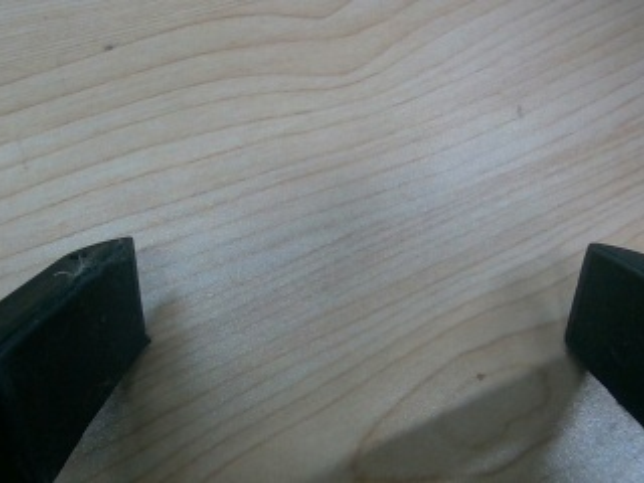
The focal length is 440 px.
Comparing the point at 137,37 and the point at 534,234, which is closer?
the point at 534,234

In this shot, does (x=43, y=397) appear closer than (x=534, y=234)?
Yes

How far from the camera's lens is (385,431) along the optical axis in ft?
0.289

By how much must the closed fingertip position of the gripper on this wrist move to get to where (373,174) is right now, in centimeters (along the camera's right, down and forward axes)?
(0.6, -2.5, 0.0)

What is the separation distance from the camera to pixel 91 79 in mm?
126

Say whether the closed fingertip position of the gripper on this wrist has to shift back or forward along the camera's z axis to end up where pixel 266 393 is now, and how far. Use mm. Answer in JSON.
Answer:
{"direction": "back", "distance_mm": 23}

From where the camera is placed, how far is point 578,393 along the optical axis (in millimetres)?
92

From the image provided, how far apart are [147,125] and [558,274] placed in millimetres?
112

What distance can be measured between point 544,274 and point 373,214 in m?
0.043

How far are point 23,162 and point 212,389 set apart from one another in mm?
80

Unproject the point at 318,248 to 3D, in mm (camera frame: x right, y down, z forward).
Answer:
(-1, 2, 105)

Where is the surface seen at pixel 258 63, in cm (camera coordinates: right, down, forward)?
(-1.9, -5.3, 12.9)

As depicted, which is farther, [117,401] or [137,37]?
[137,37]

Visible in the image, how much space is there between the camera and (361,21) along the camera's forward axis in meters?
0.138

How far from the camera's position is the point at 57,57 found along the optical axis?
12.9 cm

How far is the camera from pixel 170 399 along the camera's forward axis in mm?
90

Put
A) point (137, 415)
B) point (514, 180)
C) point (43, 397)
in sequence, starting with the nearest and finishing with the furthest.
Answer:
point (43, 397), point (137, 415), point (514, 180)

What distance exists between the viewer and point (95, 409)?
0.230ft

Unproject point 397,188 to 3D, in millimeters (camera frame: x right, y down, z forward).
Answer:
(19, -14, 112)

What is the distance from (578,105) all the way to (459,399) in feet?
0.298

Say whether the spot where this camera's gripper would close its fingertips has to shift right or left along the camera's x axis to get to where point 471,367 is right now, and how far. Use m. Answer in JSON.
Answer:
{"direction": "right", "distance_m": 0.025}

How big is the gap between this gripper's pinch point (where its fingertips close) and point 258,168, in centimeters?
3.6

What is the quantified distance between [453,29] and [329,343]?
0.106m

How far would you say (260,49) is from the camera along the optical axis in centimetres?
13.2

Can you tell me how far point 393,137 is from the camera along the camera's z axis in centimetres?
11.9

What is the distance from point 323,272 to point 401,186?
3.1 centimetres

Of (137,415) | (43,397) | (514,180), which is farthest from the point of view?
(514,180)
